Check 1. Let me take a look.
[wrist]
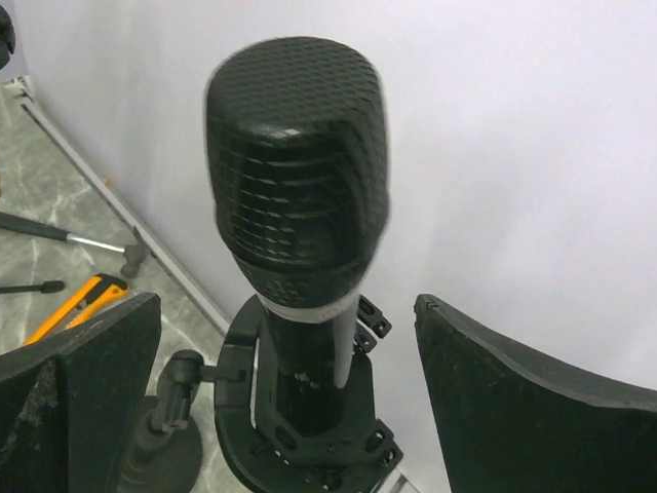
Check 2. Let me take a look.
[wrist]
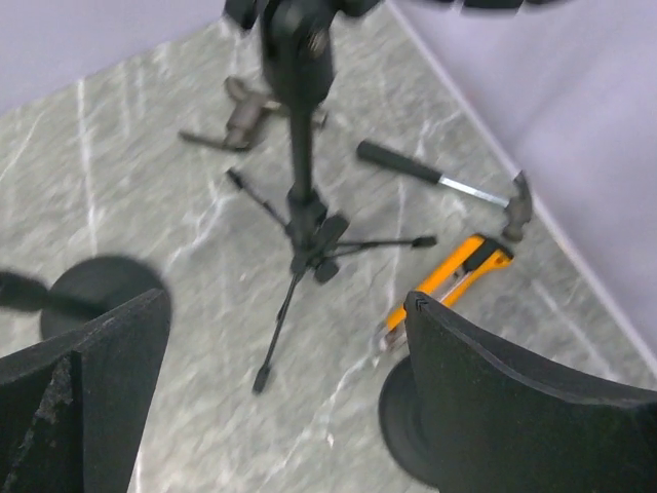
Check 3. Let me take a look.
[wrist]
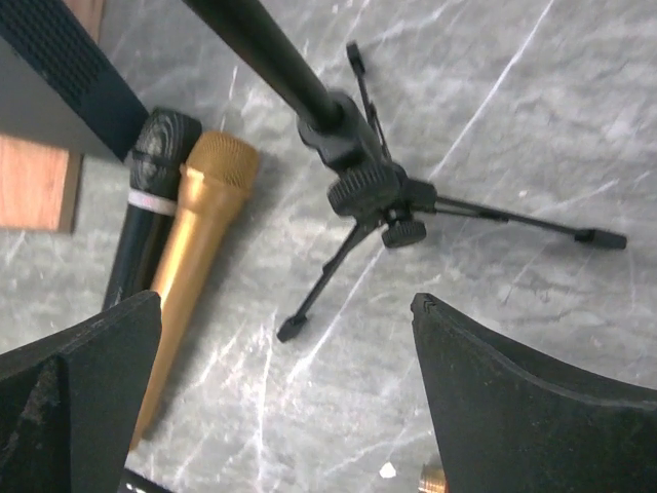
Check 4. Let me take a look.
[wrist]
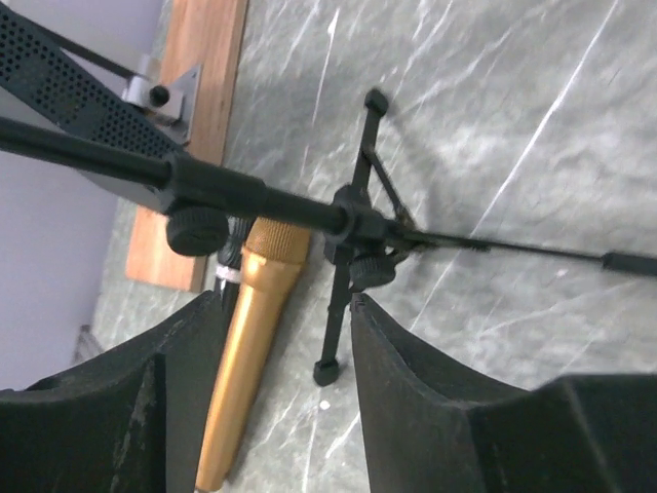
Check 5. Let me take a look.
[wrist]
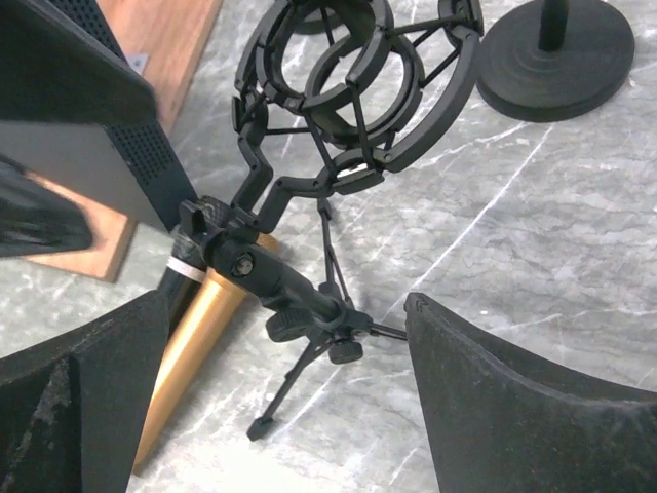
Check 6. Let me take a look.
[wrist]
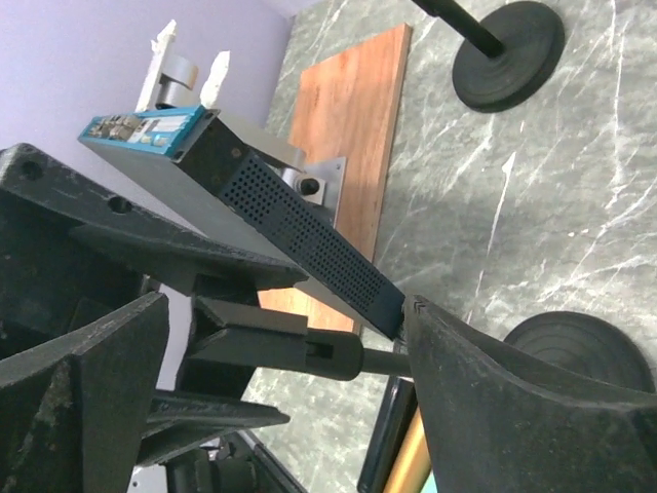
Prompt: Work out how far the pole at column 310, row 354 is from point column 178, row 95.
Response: 40.2 cm

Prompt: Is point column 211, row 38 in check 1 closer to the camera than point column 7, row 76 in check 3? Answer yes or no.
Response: no

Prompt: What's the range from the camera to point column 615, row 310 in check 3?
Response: 24.2 cm

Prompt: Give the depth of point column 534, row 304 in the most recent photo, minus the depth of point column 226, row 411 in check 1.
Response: 18.4 cm

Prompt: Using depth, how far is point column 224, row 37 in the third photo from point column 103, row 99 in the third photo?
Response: 24.6 cm

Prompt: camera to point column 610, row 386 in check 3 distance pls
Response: 7.5 cm

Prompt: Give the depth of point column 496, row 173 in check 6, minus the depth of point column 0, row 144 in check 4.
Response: 31.1 cm

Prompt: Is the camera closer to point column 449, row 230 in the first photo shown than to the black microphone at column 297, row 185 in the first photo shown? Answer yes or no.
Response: no

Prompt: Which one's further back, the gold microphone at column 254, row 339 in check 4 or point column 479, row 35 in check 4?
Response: the gold microphone at column 254, row 339 in check 4

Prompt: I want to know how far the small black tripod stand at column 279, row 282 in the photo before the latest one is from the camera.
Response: 19.3 cm

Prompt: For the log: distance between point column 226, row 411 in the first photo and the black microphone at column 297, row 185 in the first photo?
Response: 15.2 cm

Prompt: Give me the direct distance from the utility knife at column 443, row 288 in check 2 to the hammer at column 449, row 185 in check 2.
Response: 9.7 cm

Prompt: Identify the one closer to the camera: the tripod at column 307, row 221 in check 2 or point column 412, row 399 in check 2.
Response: the tripod at column 307, row 221 in check 2

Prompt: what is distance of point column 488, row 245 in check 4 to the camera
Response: 23.2 cm

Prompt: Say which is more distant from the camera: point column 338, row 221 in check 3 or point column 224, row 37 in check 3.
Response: point column 338, row 221 in check 3

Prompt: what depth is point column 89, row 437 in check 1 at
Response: 9.7 cm

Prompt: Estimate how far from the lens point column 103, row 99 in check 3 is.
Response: 28.4 cm

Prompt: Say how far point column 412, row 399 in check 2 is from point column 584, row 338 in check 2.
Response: 16.0 cm

